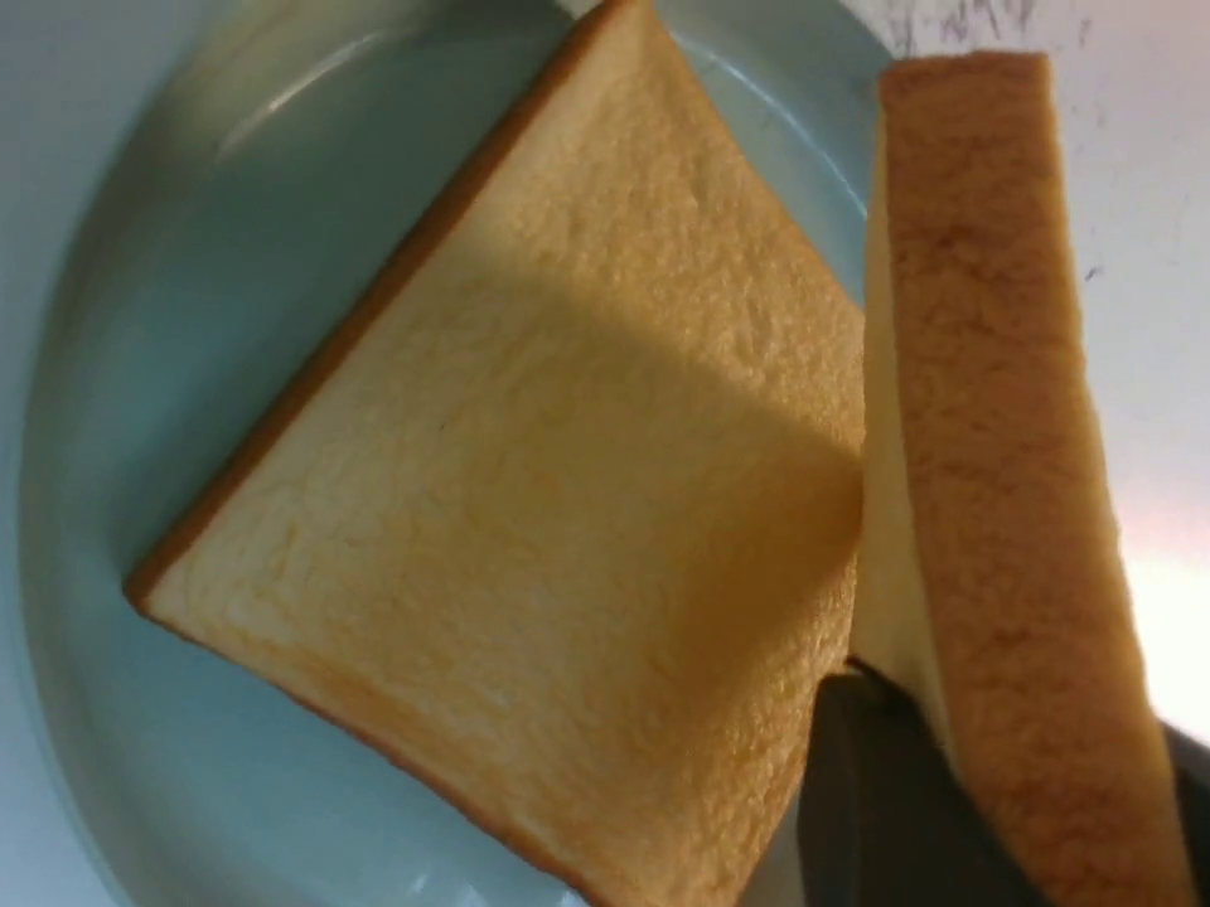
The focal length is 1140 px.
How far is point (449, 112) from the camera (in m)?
0.18
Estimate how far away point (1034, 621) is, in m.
0.09
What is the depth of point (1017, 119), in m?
0.11
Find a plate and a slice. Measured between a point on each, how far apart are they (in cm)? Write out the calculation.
Plate: pixel (333, 98), depth ≈ 17.0 cm
Slice: pixel (512, 546), depth ≈ 15.9 cm
Offset across the image ≈ 7.1 cm
Depth offset = 17.0 − 15.9 = 1.1 cm
Straight-line distance = √(offset across the image² + depth offset²) = √(7.1² + 1.1²) = 7.2 cm
